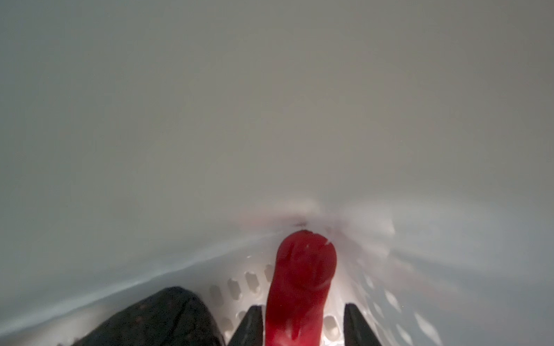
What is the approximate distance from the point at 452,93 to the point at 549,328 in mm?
121

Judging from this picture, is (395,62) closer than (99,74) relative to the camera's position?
Yes

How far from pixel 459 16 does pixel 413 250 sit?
0.105 metres

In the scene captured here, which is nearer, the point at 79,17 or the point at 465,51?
the point at 465,51

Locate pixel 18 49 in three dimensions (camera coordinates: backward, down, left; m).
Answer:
(-0.134, -0.057, 0.127)

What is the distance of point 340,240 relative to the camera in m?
0.115

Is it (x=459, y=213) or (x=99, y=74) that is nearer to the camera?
(x=459, y=213)

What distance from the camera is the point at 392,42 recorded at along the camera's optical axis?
0.108 meters

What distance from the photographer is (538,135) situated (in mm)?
100

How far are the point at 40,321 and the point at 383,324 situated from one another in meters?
0.184

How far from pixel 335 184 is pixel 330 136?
0.022m

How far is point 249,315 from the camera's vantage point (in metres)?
0.085

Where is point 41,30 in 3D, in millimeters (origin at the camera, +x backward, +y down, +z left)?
(-132, -66, 115)

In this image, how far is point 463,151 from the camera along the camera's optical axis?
105 millimetres

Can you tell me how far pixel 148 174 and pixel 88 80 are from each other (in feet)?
0.172

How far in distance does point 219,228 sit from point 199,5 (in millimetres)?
102

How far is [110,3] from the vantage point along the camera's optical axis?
0.126 m

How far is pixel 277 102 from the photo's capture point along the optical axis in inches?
4.58

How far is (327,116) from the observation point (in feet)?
0.372

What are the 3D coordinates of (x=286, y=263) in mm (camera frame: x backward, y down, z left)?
(-96, 35, -5)

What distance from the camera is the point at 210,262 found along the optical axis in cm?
12.4
